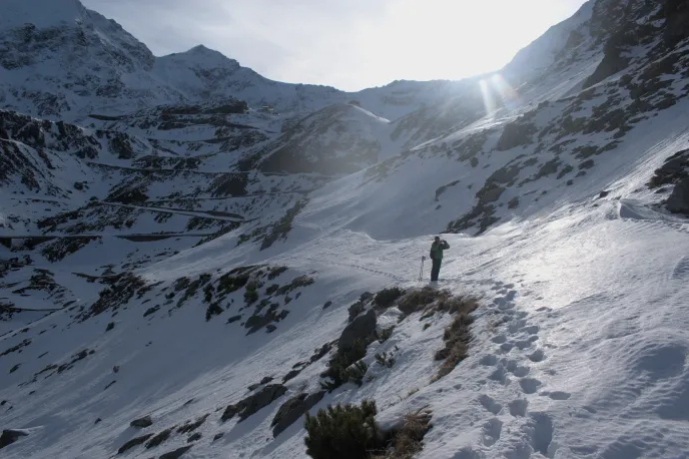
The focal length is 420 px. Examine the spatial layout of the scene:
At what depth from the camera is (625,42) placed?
38729mm

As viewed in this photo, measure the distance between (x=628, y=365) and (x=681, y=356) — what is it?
1.94ft

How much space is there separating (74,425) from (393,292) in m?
17.3

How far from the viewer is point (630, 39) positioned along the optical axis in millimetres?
38635

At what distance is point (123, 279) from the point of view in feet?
145

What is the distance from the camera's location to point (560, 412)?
4.98 metres

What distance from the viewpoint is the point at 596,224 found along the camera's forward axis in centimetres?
1291

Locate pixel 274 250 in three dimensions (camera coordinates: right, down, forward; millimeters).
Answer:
(-6078, 1795, 36909)

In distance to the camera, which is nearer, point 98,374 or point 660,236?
point 660,236

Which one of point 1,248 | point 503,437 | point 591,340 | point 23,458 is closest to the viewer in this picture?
point 503,437

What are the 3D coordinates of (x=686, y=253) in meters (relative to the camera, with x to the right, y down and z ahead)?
(6.53, 0.45, 8.07)

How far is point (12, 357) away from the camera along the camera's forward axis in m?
34.7

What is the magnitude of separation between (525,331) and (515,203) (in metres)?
18.8

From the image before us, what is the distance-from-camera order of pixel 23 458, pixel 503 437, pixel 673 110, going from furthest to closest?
pixel 673 110, pixel 23 458, pixel 503 437

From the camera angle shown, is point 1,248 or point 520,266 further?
point 1,248

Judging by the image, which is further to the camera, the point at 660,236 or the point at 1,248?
the point at 1,248

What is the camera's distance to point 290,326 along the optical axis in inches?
784

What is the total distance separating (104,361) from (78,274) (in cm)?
4481

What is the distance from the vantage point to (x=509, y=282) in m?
11.0

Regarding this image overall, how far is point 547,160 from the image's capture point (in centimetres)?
2812

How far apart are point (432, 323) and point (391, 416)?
4677 millimetres

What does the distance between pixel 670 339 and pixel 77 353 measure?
34.4 m

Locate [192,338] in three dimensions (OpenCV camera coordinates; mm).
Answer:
(-8915, 6386, 24836)
